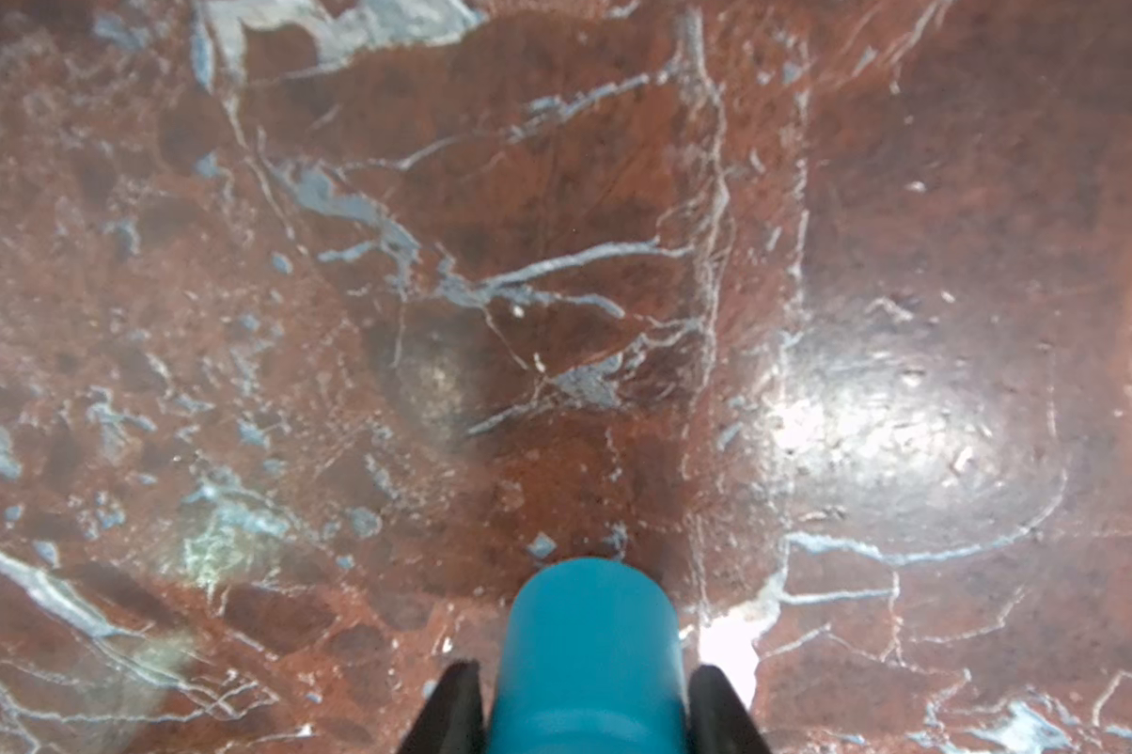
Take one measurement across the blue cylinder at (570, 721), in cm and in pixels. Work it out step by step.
Physical size ≈ 2.6 cm
Edges: (490, 729), (683, 710)
Size in the image = sqrt((683 - 490)^2 + (729 - 710)^2) = 194 px
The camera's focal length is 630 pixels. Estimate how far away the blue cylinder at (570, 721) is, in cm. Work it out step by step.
Distance from the camera = focal length * physical size / size in the image = 630 * 2.6 / 194 = 8.4 cm
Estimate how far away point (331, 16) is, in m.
0.08
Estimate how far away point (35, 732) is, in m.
0.13
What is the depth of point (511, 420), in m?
0.10
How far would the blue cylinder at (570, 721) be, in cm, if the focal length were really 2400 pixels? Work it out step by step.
Distance from the camera = focal length * physical size / size in the image = 2400 * 2.6 / 194 = 32.2 cm
